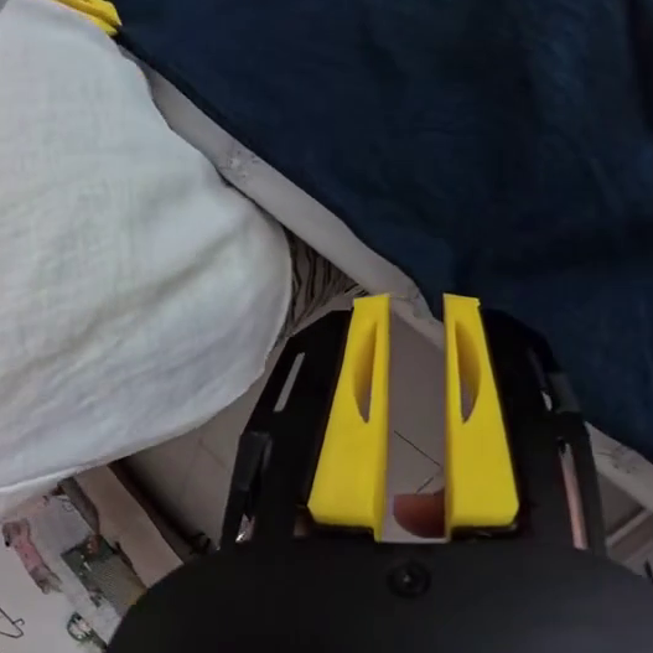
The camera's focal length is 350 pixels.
(1) Say which is nearer to the lens: the point at <527, 409> or the point at <336, 612>.
Solution: The point at <336, 612> is closer to the camera.
(2) Does the point at <331, 368> fall at a range of less than 3.7 cm from the camera? (yes/no)
Solution: no
(3) Quick sanity check: the point at <462, 477> more than 3 cm out from the camera? (yes/no)
Solution: yes
(4) Which is closer to where the photo was taken from, the point at <584, 374> or the point at <188, 442>?
Solution: The point at <584, 374>, it seems.
(5) depth of the point at <428, 325>
Solution: Maybe 22.6 cm.
(6) how far away is the point at <527, 409> from the point at <331, 368>
Solution: roughly 5.0 cm
